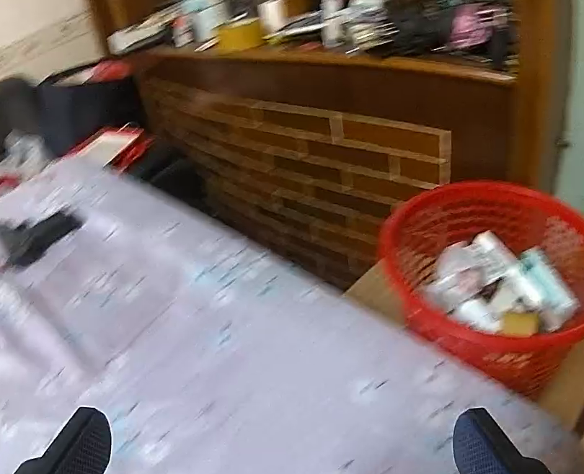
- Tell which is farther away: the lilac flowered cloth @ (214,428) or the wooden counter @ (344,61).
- the wooden counter
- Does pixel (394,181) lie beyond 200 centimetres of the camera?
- no
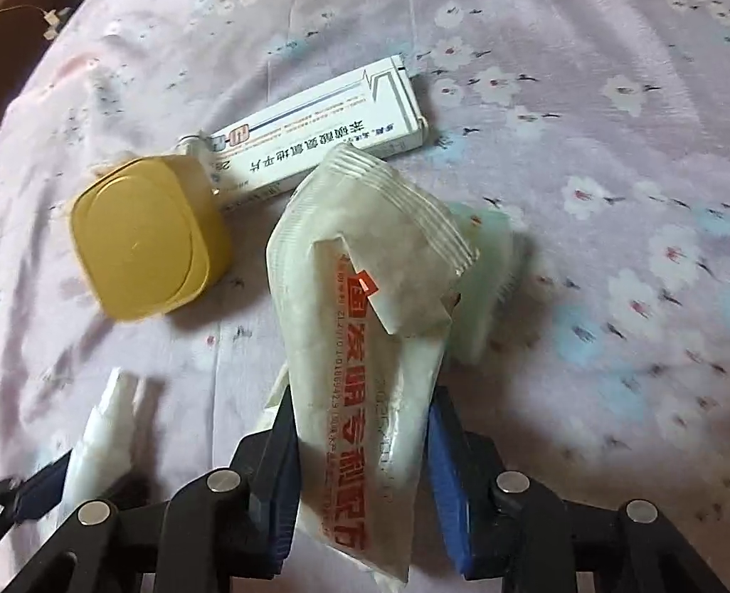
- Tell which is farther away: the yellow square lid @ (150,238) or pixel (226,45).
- pixel (226,45)
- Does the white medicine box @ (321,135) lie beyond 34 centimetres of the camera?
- no
